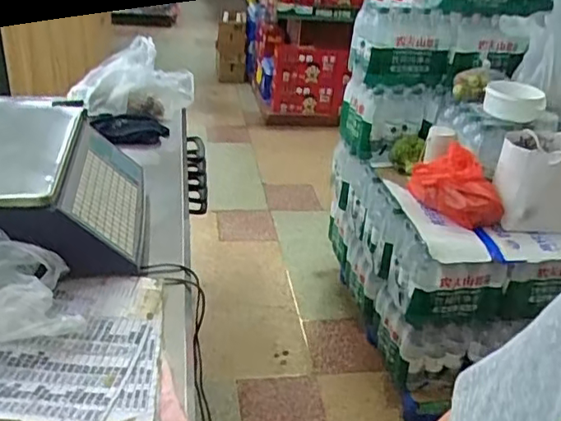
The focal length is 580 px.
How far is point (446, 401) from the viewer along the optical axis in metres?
1.61

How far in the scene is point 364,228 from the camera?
5.768 feet

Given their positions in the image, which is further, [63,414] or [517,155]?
[517,155]

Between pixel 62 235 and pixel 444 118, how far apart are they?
111.6 centimetres

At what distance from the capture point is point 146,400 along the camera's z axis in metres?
0.66

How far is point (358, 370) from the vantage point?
72.52 inches

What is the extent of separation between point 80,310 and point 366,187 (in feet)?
3.71

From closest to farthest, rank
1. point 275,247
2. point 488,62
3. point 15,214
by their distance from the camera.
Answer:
point 15,214 < point 488,62 < point 275,247

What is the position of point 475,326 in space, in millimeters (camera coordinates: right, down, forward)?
(520, 308, 1533)

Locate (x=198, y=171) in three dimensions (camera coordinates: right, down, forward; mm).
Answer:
(-263, -126, 1854)

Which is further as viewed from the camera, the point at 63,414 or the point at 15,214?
the point at 15,214

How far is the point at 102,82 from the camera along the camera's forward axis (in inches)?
54.56

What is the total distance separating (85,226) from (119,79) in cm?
68.8

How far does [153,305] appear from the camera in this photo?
0.82m

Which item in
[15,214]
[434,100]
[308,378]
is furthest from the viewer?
[308,378]

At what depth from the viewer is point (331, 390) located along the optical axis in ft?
5.80

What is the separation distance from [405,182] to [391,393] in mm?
655

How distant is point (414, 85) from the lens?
5.143ft

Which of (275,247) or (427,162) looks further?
(275,247)

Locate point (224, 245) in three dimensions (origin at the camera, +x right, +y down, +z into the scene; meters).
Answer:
(-0.233, 0.145, 2.385)

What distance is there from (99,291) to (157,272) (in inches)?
3.73

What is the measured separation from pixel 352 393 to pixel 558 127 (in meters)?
0.96

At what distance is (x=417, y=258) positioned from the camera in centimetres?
140.0
